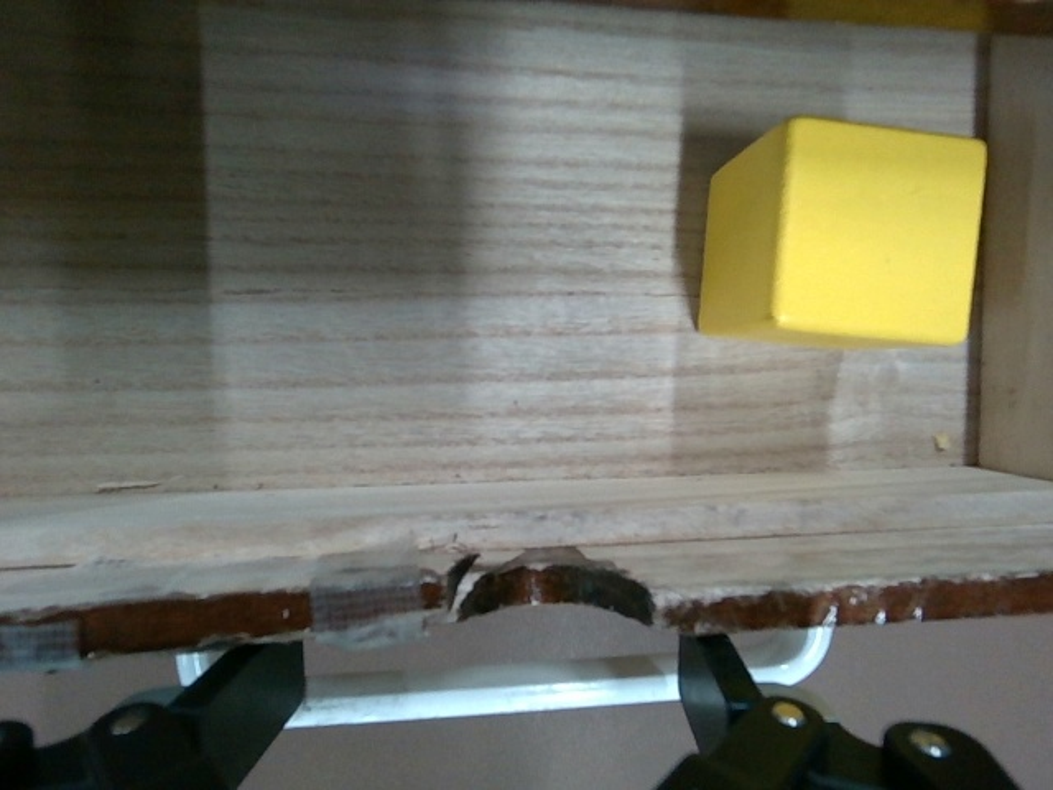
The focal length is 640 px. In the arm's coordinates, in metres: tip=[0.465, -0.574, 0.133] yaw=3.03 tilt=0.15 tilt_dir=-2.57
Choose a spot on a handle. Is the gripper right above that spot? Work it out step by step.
Handle: at (494, 692)
Spot straight below the gripper: (486, 607)
Gap right in the picture: about 0.001 m
Gap up in the picture: about -0.018 m
Picture right, in the arm's axes = (cos(yaw), sin(yaw)) = (cos(3.03), sin(3.03)) = (-0.994, 0.111)
Picture up, in the arm's axes = (-sin(yaw), cos(yaw)) = (-0.111, -0.994)
Move = gap right * picture right + gap up * picture up = 0.001 * (-0.994, 0.111) + (-0.018) * (-0.111, -0.994) = (0.001, 0.018) m
Goal = tip + move = (0.465, -0.574) + (0.001, 0.018) = (0.466, -0.556) m
Distance to move = sqrt(0.001^2 + 0.018^2) = 0.018 m
Lined up (within 0.02 m)? 0.018 < 0.02, so yes
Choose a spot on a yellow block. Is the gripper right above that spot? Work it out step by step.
Yellow block: at (844, 231)
Spot straight below the gripper: (486, 607)
Gap right in the picture: about 0.083 m
Gap up in the picture: about 0.101 m
Picture right, in the arm's axes = (cos(yaw), sin(yaw)) = (cos(3.03), sin(3.03)) = (-0.994, 0.111)
Picture up, in the arm's axes = (-sin(yaw), cos(yaw)) = (-0.111, -0.994)
Move = gap right * picture right + gap up * picture up = 0.083 * (-0.994, 0.111) + 0.101 * (-0.111, -0.994) = (-0.094, -0.091) m
Goal = tip + move = (0.465, -0.574) + (-0.094, -0.091) = (0.371, -0.665) m
Distance to move = sqrt((-0.094)^2 + (-0.091)^2) = 0.131 m
Lined up (within 0.02 m)? 0.131 >= 0.02, so no
